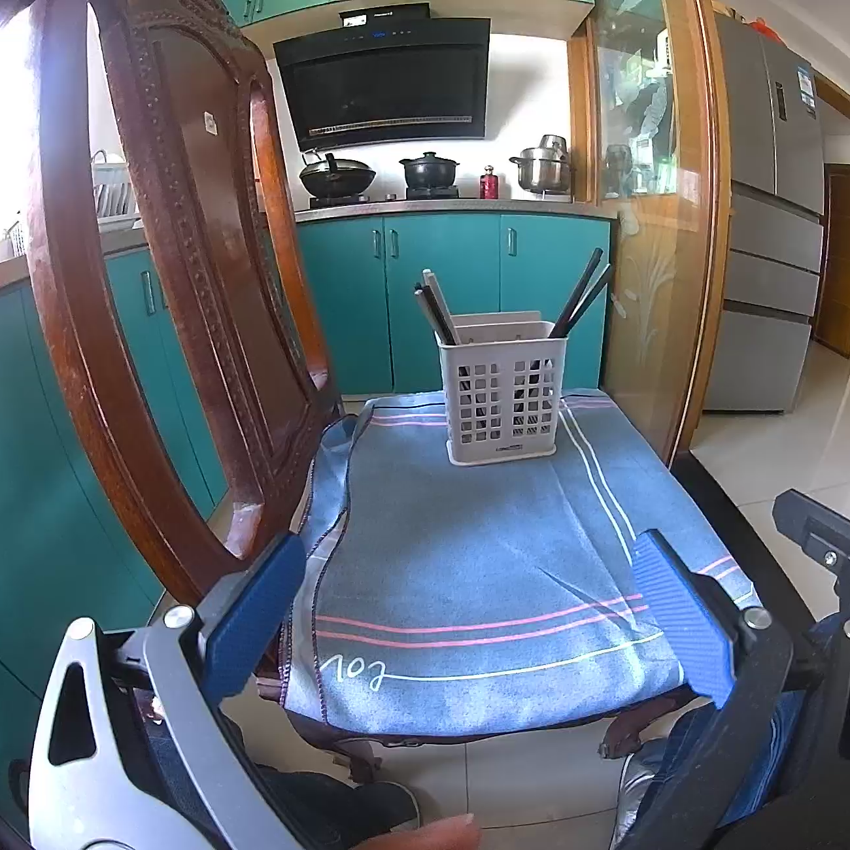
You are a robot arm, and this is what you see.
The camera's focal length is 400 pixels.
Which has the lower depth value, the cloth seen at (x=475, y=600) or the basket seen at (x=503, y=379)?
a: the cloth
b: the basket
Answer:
a
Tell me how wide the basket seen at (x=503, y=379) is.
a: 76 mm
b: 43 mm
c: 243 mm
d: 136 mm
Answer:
d
